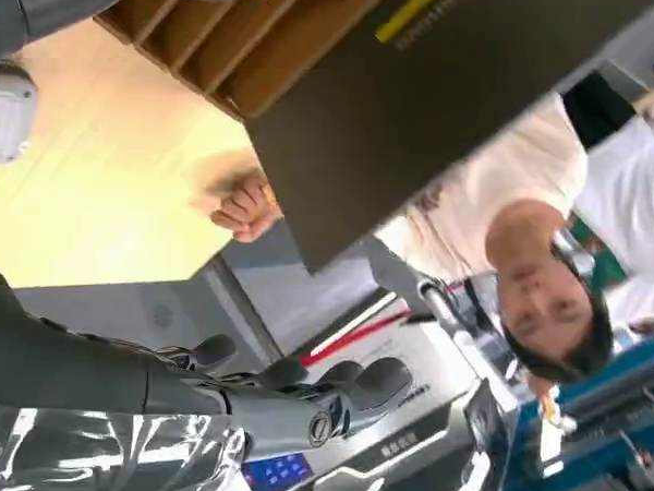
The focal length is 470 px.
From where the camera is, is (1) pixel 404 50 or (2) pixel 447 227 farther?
(2) pixel 447 227

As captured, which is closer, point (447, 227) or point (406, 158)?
point (406, 158)

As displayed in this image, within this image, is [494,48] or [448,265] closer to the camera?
[494,48]

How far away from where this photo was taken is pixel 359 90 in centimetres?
36.8

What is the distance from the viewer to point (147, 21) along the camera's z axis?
0.807 feet

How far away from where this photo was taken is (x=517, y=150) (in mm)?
929

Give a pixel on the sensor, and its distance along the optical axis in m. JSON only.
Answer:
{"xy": [7, 112], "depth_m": 0.325}

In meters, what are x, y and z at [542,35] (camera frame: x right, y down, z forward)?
(0.133, -0.131, 0.304)

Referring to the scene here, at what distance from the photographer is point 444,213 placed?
0.974 metres

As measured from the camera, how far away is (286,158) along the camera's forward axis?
1.276 ft

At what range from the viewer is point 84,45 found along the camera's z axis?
0.345 m

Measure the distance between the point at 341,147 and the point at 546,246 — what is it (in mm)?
641

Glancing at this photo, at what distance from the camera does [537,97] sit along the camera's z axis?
0.966 ft

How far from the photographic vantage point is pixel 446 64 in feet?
1.099

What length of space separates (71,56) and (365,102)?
0.226 metres

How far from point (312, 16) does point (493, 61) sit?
4.80 inches

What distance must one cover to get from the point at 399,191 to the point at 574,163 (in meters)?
0.723

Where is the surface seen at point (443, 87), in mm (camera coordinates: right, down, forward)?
(79, -108, 331)
